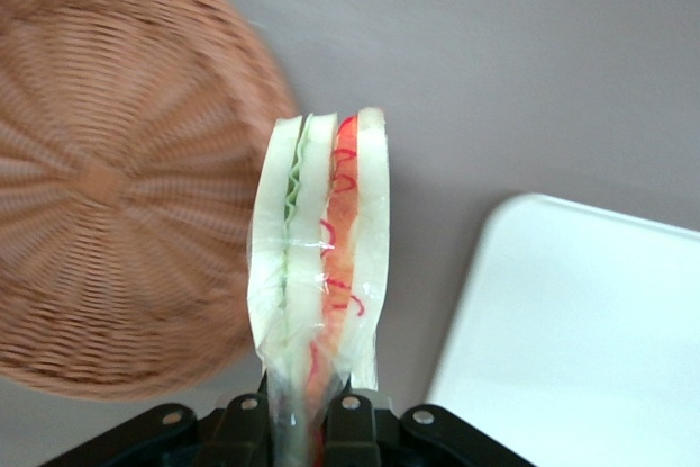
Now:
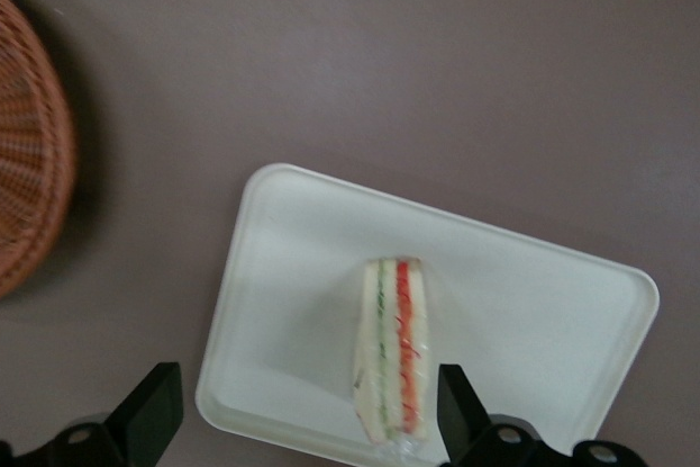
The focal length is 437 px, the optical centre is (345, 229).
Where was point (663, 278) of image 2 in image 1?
out of view
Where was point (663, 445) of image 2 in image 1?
out of view
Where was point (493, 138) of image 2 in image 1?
out of view
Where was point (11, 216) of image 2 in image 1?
[200, 273]
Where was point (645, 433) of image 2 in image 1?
out of view
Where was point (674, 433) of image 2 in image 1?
out of view
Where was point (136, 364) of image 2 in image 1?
hidden
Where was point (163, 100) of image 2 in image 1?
hidden
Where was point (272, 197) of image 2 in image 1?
[510, 231]
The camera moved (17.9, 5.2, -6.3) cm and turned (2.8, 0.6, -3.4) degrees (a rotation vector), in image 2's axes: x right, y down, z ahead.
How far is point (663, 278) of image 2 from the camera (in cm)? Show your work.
Match in image 1: out of view, so can't triangulate
Estimated depth ≈ 38.8 cm
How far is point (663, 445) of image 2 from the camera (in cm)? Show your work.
Match in image 1: out of view, so can't triangulate
Estimated depth ≈ 42.3 cm
